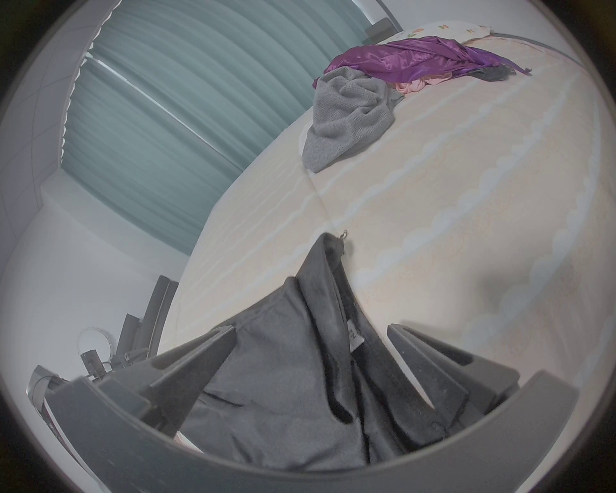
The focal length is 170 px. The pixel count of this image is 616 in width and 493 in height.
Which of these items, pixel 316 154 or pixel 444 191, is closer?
pixel 444 191

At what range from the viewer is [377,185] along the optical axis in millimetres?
174

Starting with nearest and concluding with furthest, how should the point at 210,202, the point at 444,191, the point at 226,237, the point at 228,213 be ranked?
the point at 444,191
the point at 226,237
the point at 228,213
the point at 210,202

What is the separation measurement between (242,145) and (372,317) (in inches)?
62.13

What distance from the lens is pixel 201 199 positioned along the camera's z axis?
160.3 cm

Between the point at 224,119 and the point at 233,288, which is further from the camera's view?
the point at 224,119

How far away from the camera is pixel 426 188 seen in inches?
5.09

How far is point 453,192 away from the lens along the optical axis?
109 mm

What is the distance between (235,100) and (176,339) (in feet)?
5.054

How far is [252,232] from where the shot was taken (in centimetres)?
34.9

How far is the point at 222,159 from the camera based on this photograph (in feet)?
4.299

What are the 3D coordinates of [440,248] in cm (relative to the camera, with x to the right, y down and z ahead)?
(9.7, 0.2, 10.1)

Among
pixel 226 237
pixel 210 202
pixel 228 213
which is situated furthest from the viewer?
pixel 210 202

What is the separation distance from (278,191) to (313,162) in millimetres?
116

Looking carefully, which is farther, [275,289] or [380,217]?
[275,289]

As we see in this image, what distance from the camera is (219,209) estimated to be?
3.149 feet

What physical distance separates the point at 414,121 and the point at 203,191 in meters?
1.885

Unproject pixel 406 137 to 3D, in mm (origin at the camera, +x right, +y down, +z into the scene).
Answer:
(132, -146, 177)

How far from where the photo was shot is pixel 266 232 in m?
0.300

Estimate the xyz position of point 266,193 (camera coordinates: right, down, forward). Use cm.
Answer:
(-10.7, -13.9, 41.8)

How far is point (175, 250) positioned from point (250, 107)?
7.275 feet

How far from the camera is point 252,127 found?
1.140 m

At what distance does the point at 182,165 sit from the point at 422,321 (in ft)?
6.450
